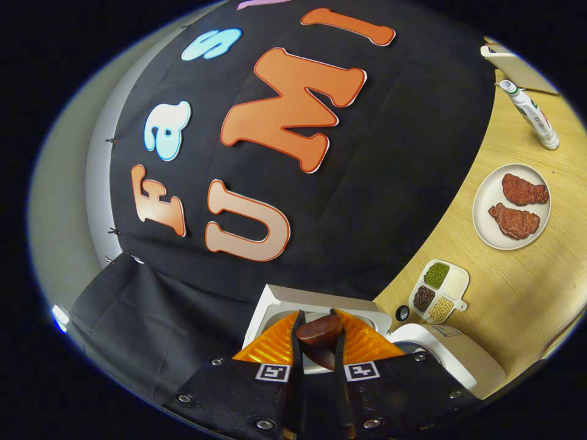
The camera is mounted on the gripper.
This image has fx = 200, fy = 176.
Input: Pick the farther one: the spot at (206, 127) or the spot at (190, 220).
Output: The spot at (190, 220).
Input: What's the depth to the spot at (342, 79)?
Output: 369 mm.
Input: What's the depth to the spot at (238, 232)?
Output: 664 mm.
Input: distance from camera to the spot at (316, 223)?
Output: 601 mm.
Input: What is the depth value of the spot at (403, 335)?
Output: 228 mm.
